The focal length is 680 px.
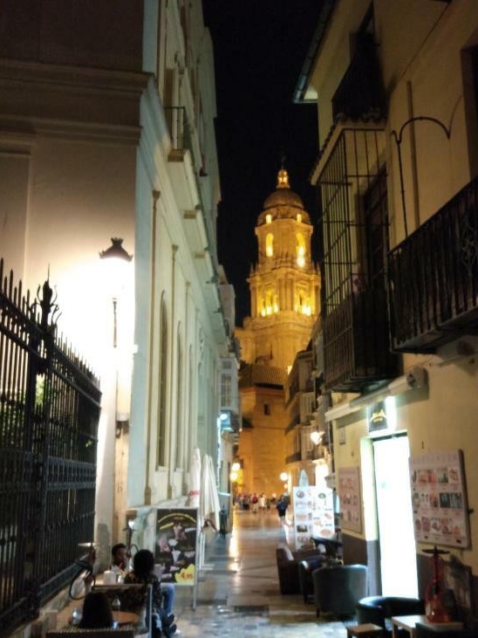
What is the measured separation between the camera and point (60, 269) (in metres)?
10.4

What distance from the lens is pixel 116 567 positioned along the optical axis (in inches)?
331

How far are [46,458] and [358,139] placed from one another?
8389 mm

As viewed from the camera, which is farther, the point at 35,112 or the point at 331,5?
the point at 331,5

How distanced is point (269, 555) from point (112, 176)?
50.8 ft

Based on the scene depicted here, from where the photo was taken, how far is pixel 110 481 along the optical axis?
9336mm

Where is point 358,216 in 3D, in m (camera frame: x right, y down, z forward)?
(2.26, -1.94, 12.92)

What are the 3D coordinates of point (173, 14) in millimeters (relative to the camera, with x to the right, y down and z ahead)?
(-1581, -7325, 16535)

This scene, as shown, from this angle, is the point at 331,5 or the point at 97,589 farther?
the point at 331,5

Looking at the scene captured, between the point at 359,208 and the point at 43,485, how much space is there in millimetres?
8772

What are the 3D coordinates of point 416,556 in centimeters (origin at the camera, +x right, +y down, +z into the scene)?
(252, 337, 960)

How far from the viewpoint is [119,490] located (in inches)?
367

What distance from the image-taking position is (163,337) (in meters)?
15.1

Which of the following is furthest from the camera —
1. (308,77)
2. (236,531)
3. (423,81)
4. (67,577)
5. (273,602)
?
(236,531)

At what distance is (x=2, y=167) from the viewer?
10.8m

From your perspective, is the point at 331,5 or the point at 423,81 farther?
the point at 331,5

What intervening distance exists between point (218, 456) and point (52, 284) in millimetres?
23490

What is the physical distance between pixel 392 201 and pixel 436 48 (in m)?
2.46

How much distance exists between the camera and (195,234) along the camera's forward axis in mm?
18565

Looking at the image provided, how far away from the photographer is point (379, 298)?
1079 centimetres

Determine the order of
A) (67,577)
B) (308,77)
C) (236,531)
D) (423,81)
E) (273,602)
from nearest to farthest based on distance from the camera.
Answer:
(67,577) → (423,81) → (273,602) → (308,77) → (236,531)

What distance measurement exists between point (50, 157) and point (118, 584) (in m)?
6.61

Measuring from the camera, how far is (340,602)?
11.2 metres
